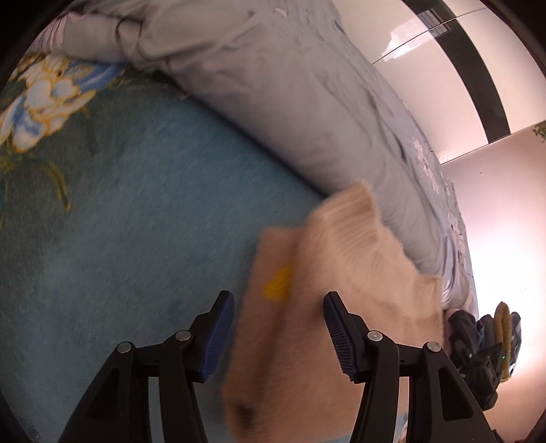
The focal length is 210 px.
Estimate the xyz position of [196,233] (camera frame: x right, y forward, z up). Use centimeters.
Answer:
(-5.3, 13.8, 0.3)

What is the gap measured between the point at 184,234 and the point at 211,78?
0.127 m

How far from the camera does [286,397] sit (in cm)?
9.2

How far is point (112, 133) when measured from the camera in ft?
0.370

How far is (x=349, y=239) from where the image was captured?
0.149 metres

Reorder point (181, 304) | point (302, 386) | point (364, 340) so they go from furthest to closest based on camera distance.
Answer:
point (181, 304)
point (302, 386)
point (364, 340)

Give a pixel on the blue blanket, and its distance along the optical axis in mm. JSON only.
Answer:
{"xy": [119, 256], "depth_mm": 105}

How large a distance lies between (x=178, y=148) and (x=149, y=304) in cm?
11.7

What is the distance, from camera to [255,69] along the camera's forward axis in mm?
133

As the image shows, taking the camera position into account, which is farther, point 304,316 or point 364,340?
point 304,316

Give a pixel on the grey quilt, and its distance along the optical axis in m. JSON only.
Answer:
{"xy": [290, 102], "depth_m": 0.156}

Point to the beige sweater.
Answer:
[375, 289]

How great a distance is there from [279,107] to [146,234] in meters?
0.144

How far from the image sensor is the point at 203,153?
6.07 inches

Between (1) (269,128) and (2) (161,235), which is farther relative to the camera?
(1) (269,128)

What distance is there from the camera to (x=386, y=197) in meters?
0.233

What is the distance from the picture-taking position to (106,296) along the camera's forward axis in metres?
0.095

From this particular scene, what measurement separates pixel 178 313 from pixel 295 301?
74mm

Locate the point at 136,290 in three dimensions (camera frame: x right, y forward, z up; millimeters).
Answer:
(-85, 107, -32)

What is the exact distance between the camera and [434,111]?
36.52 inches
